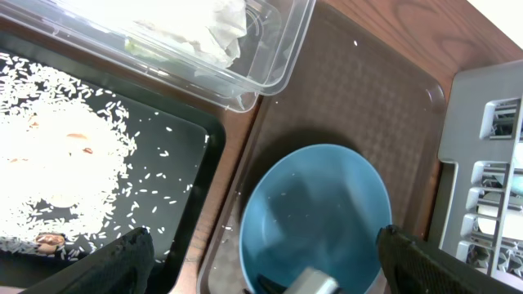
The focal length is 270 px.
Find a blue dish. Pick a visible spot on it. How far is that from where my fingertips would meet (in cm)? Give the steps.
Where the fingertips would meet: at (261, 241), depth ≈ 9.5 cm
Blue dish: at (316, 213), depth ≈ 34.5 cm
Forward = object depth - fingertip depth = 34.5 - 9.5 = 25.0 cm
Right of the fingertips ≈ 6.9 cm
Down from the fingertips ≈ 5.2 cm
Straight-line distance = sqrt(forward^2 + right^2 + down^2) = sqrt(25.0^2 + 6.9^2 + 5.2^2) = 26.5 cm
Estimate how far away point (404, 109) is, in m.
0.415
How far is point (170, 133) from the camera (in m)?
0.281
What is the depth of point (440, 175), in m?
0.443
